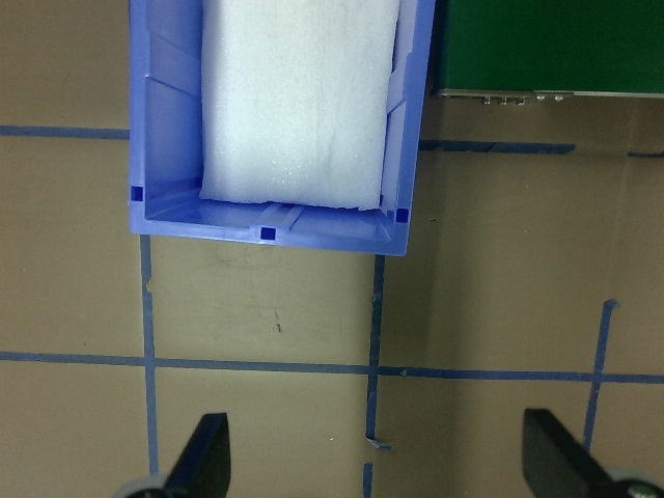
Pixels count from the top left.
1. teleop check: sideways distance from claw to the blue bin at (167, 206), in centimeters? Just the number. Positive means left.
14.7
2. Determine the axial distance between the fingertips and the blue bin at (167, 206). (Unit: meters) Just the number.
0.231
